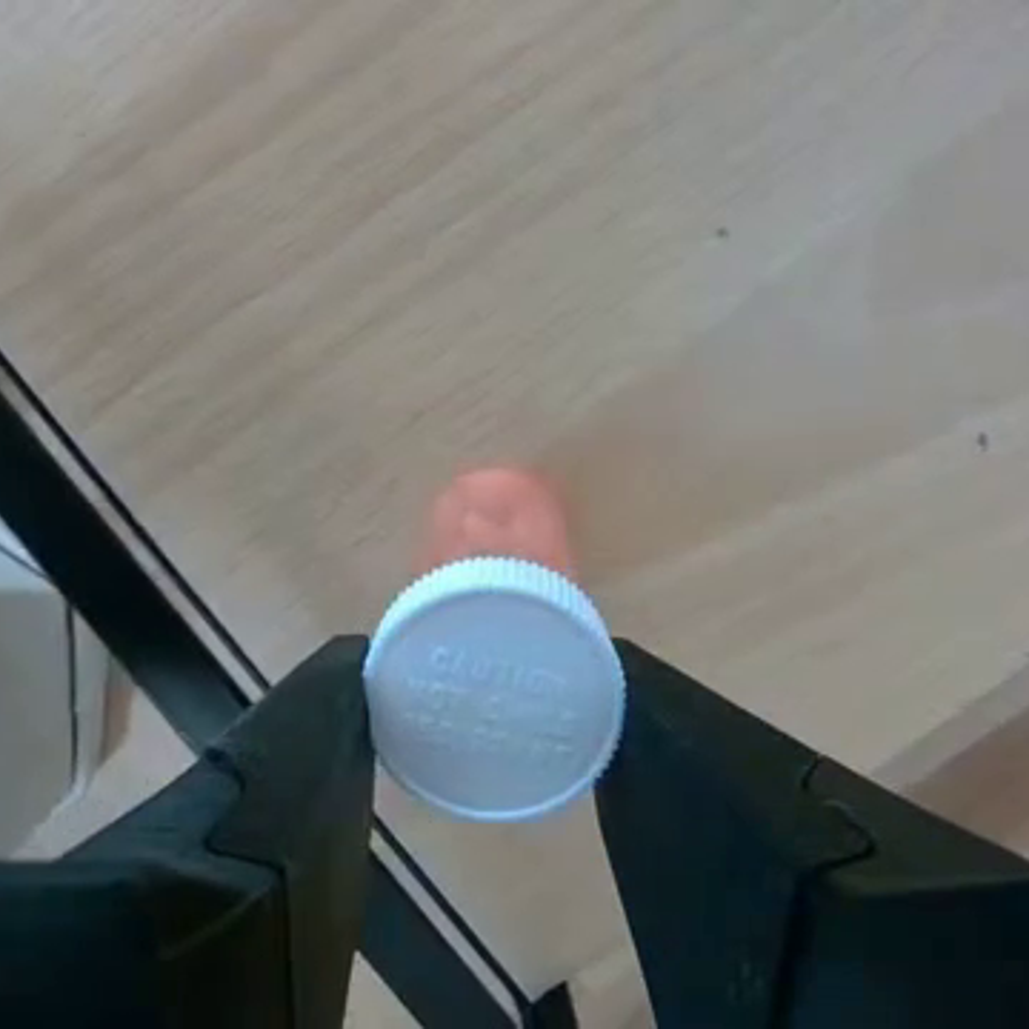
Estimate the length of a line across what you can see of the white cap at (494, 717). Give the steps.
Physical size ~ 2.7 cm
Endpoints: (494, 558), (494, 821)
Size in pixels = 821 - 558 = 263 px
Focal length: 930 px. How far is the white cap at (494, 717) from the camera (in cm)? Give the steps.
Distance = focal length * physical size / size in pixels = 930 * 2.7 / 263 = 9.5 cm
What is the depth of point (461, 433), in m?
0.154
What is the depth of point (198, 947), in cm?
3.7
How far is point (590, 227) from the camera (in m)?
0.149
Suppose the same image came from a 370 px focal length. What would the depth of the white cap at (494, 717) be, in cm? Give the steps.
Distance = focal length * physical size / size in pixels = 370 * 2.7 / 263 = 3.8 cm
